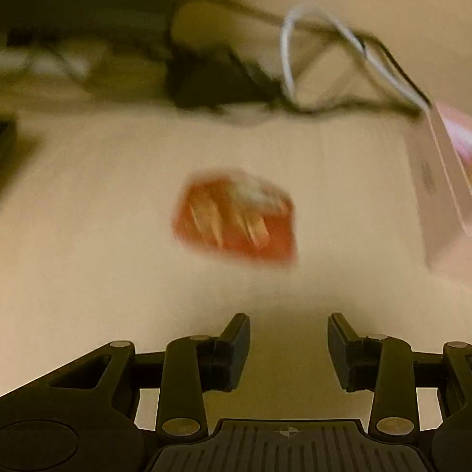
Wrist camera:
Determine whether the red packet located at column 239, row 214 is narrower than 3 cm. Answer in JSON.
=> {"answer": false}
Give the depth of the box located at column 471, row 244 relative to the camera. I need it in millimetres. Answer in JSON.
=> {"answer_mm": 256}
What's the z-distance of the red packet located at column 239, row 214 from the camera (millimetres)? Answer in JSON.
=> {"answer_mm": 240}
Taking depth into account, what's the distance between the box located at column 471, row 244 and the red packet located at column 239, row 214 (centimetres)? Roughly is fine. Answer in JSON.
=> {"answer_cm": 17}
